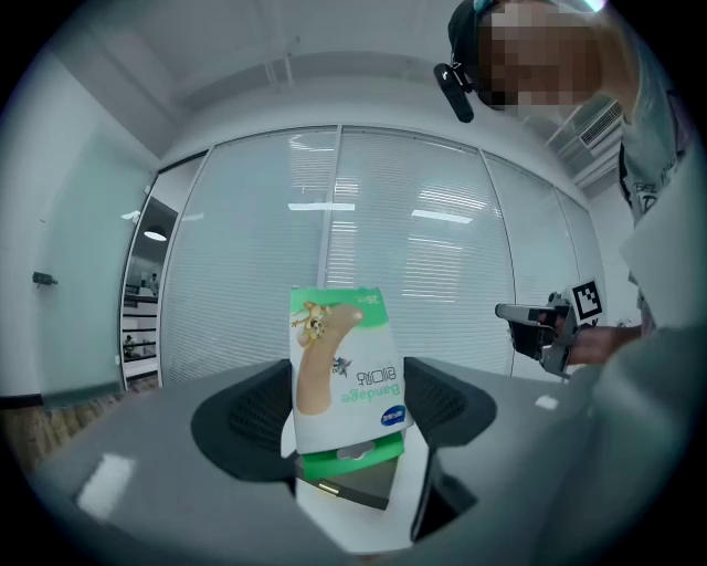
[request] How far away does the point at (392, 284) sit from the point where this was shot? Report lengths in cm. Tell me briefly.
[reply] The point at (392, 284) appears at a camera distance of 77.1cm.
[request] Is distance camera to the carton near (343, 355) smaller than 22cm? Write 1 for yes and 0 for no.
[reply] 1
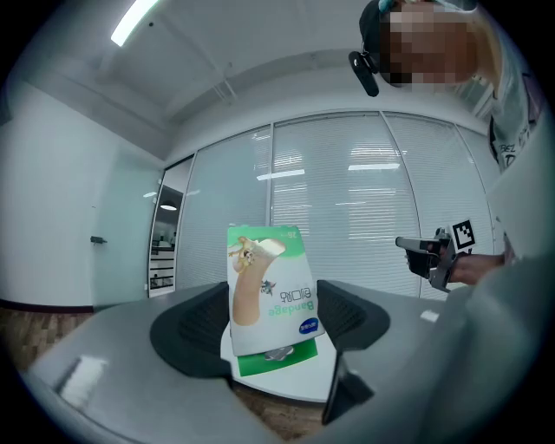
[request] How far away does the point at (179, 276) sit from the point where this was shot? Report lengths in cm. Tell me briefly.
[reply] The point at (179, 276) appears at a camera distance of 119.6cm.
[request] Is distance camera to the flat green-and-white bandage pack near (269, 285) smaller than 6cm? Write 1 for yes and 0 for no.
[reply] 0
